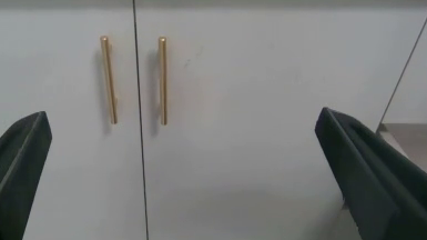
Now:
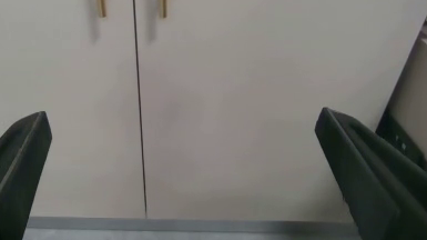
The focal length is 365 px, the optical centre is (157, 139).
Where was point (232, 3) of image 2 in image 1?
[221, 108]
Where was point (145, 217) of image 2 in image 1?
out of view
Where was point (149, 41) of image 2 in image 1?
[152, 134]
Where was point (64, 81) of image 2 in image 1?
[80, 161]
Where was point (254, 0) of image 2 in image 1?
[239, 106]
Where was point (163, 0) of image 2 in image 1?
[164, 110]
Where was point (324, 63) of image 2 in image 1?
[299, 150]
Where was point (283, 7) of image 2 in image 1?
[263, 111]
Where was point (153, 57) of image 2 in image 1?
[155, 145]
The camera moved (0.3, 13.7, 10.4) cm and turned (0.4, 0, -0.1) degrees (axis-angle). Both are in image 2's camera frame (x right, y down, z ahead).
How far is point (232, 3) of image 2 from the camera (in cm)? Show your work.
Same point in image 1: (221, 108)
Lens distortion: small
Without the rotation = (221, 108) rotated by (-0.4, 0, 0.1) degrees = (221, 111)
Parallax in y = 111 - 3 = 108 px
Pixels from centre = 111 - 139 = -28 px
Depth = (focal length * move down - pixels from centre * move ahead) / parallax = (365 * 13.7 - (-28) * 10.4) / 108 = (5000.5 - (-291.2)) / 108 = 5291.7 / 108 = 49.0 cm
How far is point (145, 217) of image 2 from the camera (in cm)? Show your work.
Same point in image 1: out of view, so can't triangulate
Depth by eye ≈ 78.3 cm
